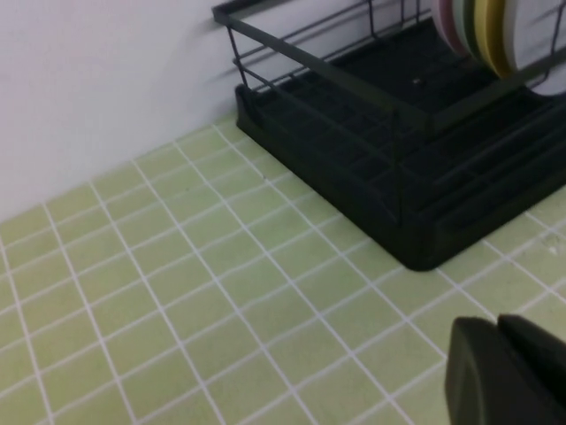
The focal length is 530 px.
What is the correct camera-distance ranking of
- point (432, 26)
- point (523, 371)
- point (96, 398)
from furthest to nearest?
point (432, 26), point (96, 398), point (523, 371)

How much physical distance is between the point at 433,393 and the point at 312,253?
0.151 meters

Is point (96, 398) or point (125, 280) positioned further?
point (125, 280)

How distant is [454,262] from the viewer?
42.7 cm

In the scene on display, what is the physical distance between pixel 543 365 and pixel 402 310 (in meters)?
0.315

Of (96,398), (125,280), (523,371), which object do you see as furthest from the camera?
(125,280)

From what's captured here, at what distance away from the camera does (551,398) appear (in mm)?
79

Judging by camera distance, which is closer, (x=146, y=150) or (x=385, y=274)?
(x=385, y=274)

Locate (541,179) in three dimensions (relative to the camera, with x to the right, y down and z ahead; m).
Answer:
(0.225, -0.035, 0.462)

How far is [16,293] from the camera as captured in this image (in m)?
0.463

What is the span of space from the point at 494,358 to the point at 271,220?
1.320 ft

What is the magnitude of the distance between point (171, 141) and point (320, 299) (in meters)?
0.287

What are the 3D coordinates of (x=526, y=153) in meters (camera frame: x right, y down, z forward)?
(0.226, -0.060, 0.492)

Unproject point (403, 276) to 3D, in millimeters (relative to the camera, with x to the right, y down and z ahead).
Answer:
(98, 45, 422)

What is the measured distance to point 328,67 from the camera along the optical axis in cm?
40.2

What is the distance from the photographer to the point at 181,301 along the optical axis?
43.1 centimetres

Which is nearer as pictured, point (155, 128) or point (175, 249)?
point (175, 249)

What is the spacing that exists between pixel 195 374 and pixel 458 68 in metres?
0.453

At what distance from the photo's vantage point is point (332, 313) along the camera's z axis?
15.90 inches

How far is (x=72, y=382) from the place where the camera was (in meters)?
0.389

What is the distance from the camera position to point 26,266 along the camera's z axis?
48.6 cm

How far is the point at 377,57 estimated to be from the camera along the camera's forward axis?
0.663 meters

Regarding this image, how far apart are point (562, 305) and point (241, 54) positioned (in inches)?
15.85
